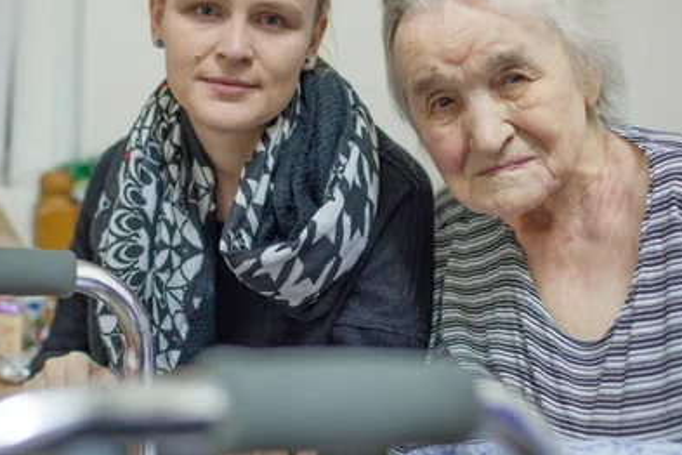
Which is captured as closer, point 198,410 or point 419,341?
point 198,410

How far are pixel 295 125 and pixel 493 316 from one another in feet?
1.10

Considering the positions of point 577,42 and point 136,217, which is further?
point 136,217

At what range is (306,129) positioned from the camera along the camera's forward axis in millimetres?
1091

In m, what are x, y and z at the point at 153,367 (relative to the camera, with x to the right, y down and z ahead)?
(-0.18, 0.13, 0.86)

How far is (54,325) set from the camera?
122 centimetres

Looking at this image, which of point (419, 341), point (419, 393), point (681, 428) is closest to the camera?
point (419, 393)

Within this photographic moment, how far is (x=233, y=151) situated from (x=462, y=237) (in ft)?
0.98

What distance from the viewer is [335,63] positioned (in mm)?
2262

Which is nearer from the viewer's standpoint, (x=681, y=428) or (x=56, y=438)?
(x=56, y=438)

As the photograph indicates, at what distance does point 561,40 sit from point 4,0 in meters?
1.60

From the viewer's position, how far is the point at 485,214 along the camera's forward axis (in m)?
1.01

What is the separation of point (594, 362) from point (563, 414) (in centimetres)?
6

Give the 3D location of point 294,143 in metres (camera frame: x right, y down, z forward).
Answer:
(-0.06, -0.10, 1.08)

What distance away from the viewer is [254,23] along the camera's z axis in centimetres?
104

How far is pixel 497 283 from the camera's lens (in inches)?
37.7

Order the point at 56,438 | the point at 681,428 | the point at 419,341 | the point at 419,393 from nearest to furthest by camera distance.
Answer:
the point at 56,438, the point at 419,393, the point at 681,428, the point at 419,341

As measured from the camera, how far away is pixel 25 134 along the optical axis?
6.83 ft

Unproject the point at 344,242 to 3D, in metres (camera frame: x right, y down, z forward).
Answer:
(0.00, 0.02, 1.00)

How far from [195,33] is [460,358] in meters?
0.48

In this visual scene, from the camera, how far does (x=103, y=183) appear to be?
1.26 m

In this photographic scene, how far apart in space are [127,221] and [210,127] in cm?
17

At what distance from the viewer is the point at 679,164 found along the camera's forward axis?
0.85 metres
